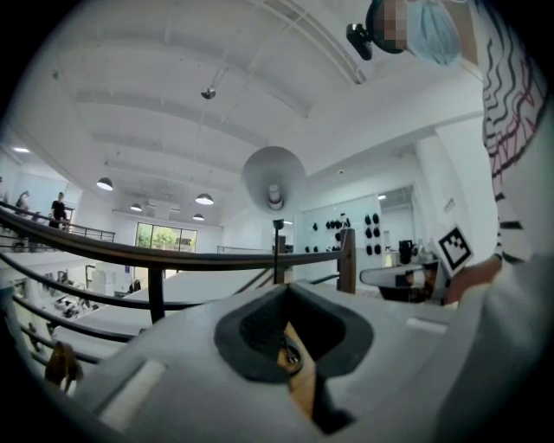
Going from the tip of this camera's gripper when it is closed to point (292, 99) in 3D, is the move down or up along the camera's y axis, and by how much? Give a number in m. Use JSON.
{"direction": "up", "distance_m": 2.443}

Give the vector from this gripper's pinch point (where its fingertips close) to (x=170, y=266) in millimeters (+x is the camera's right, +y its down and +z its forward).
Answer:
(-457, 137, 312)

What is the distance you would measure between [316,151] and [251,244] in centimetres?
302.5

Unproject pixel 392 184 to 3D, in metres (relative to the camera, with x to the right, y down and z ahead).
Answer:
(2.735, -0.880, 2.601)

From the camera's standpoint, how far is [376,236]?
9.724 ft

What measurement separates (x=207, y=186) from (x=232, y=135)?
2.441m

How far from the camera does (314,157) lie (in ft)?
6.656

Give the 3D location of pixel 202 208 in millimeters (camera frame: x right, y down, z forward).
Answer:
(-3983, -570, 5959)

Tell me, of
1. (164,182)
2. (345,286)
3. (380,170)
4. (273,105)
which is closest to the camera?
(345,286)

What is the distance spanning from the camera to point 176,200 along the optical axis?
4.950m

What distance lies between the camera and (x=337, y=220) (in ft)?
12.695

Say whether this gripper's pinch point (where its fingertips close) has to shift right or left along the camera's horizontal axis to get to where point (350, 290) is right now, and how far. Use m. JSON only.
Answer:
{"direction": "right", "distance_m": 0.845}

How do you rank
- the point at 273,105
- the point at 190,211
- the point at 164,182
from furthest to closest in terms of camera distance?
the point at 190,211
the point at 164,182
the point at 273,105

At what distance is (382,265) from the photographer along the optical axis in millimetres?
2719

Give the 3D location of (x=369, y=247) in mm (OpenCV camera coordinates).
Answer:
(2309, 731, 3043)

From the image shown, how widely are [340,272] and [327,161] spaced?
5.060ft

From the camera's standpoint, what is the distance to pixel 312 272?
399.7cm

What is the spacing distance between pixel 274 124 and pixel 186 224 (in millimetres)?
5899

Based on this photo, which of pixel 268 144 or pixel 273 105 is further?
pixel 268 144

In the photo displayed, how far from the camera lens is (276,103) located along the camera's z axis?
2191mm

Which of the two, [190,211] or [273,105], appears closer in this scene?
[273,105]

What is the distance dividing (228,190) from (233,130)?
104.32 inches

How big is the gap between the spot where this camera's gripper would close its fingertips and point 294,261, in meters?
0.698

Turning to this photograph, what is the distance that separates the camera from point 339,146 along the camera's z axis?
163.1 cm

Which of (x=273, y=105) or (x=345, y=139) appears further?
(x=273, y=105)

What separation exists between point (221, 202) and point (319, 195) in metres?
4.532

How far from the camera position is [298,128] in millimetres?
2509
